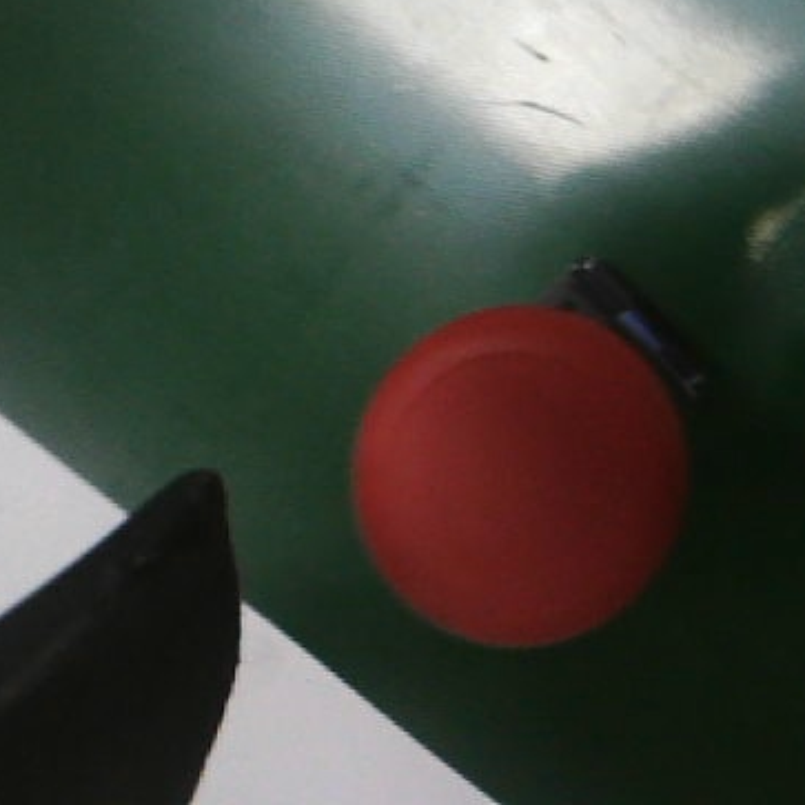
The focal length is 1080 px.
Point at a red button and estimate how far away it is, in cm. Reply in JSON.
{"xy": [522, 451], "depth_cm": 12.1}
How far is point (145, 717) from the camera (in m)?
0.092
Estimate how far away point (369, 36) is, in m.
0.193
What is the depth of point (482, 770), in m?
0.197
